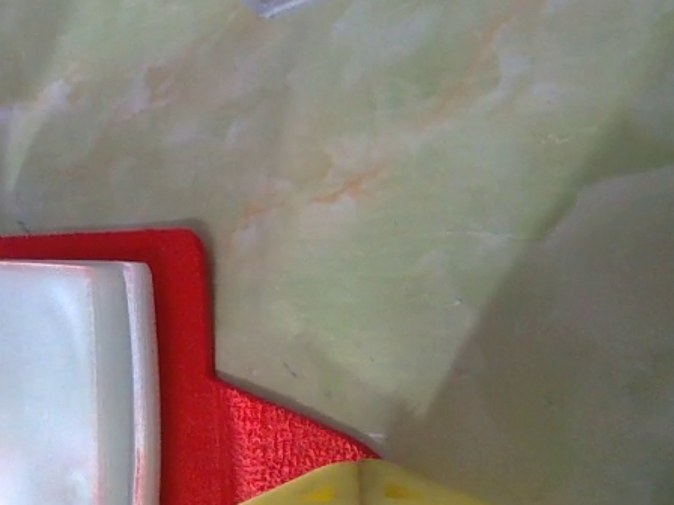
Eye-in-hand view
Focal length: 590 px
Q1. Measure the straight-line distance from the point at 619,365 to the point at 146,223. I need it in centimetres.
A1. 9.6 centimetres.

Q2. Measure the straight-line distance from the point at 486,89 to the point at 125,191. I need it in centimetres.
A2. 8.3 centimetres.

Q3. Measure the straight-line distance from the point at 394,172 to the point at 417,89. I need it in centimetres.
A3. 1.4 centimetres.

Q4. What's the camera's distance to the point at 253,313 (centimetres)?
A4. 11.1 centimetres.

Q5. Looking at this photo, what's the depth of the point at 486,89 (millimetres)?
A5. 88 millimetres.

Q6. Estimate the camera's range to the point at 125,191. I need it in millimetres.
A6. 131 millimetres.

